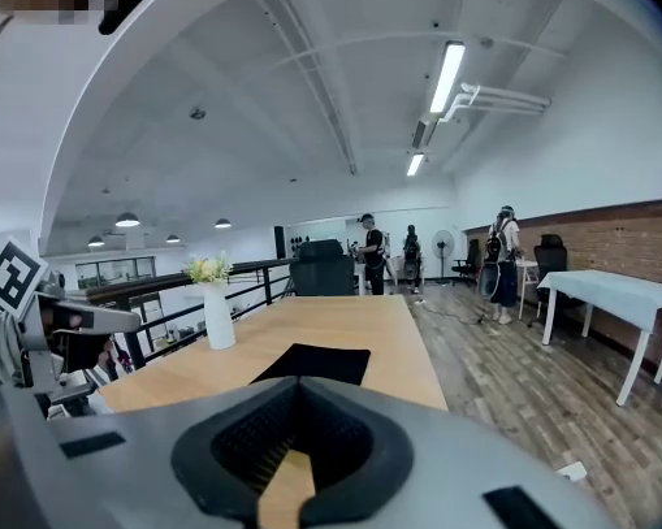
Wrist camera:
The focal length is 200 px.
Give me the range from the camera to the surface at column 383, row 212. ~5.55 metres
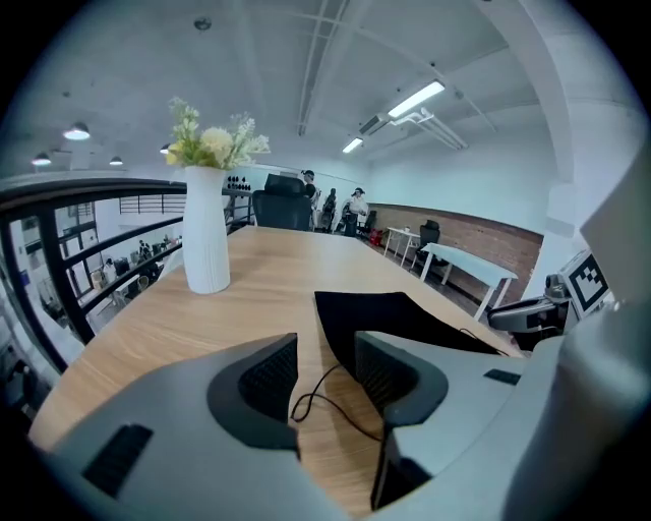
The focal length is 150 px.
Give me the range from the camera to the surface at column 197, row 276. ~0.24 metres
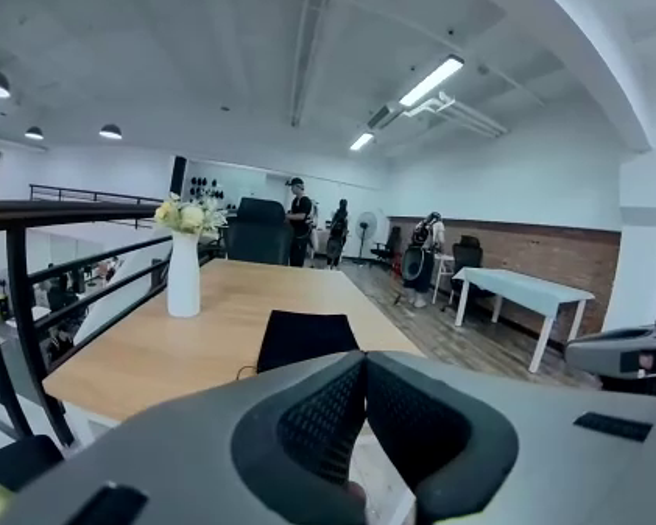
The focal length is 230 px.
Give me the range from the camera to the surface at column 423, row 73. ~2.44 metres
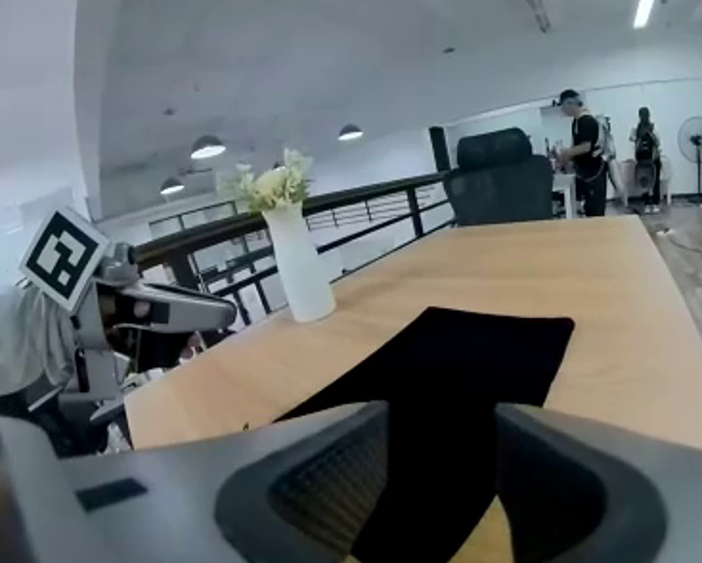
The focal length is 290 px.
Give me the range from the camera to the surface at column 287, row 22. ~3.01 metres
